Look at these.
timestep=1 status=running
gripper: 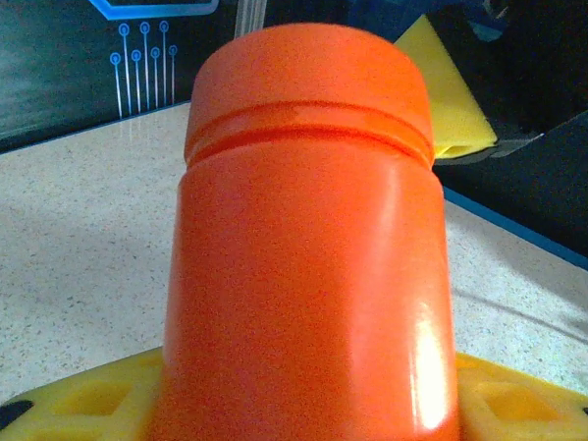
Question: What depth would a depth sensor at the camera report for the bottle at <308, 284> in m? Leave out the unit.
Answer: 0.051

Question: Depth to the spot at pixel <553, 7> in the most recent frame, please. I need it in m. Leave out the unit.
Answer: 0.127

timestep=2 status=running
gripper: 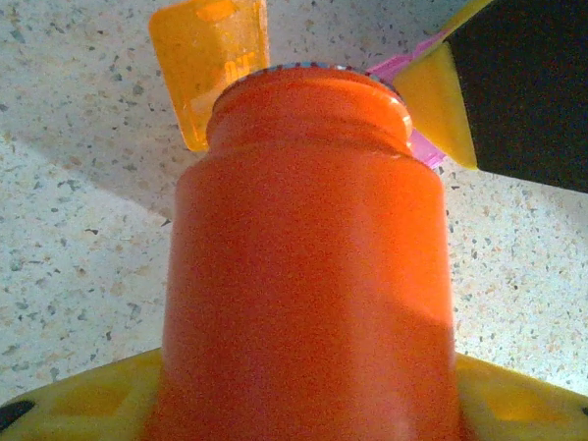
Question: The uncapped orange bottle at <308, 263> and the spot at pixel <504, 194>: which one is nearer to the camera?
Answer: uncapped orange bottle at <308, 263>

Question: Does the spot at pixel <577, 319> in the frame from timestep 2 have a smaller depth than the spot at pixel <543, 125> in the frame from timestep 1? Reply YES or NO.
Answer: NO.

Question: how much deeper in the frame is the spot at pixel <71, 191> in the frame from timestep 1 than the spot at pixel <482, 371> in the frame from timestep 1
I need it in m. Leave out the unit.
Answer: 0.387

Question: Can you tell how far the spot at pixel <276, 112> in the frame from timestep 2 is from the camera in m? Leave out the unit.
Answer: 0.063

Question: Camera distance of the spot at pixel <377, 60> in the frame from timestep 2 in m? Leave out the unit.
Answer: 0.157

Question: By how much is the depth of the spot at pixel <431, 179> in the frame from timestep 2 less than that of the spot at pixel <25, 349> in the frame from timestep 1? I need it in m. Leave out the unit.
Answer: 0.238

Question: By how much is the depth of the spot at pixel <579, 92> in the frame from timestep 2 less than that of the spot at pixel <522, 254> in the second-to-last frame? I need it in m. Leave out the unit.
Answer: 0.466

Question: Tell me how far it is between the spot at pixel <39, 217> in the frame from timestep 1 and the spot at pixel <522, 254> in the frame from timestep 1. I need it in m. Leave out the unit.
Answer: 0.623

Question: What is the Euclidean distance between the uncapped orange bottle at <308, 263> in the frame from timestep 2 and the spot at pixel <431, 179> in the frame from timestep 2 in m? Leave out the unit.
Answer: 0.027

